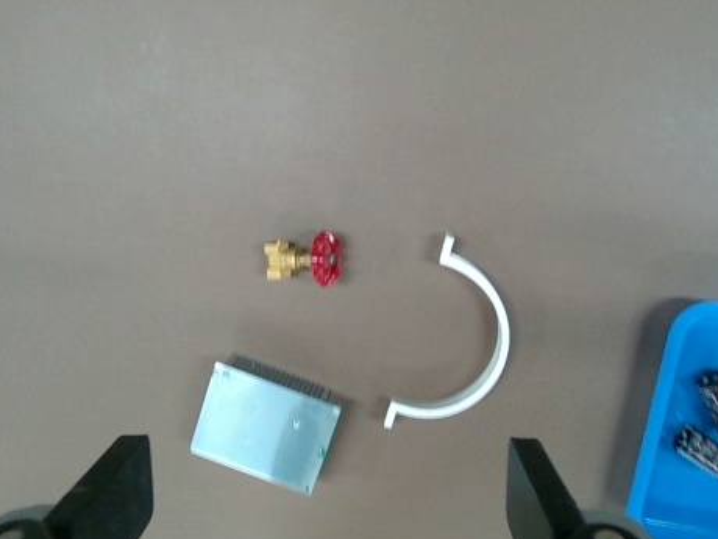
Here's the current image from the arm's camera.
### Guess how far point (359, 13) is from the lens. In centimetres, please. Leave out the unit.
55.4

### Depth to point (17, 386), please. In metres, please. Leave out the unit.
0.660

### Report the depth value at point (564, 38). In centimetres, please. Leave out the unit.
54.1

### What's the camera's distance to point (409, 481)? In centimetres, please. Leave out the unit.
63.8

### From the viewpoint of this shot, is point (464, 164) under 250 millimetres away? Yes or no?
No

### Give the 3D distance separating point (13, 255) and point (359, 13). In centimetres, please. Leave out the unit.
43.3

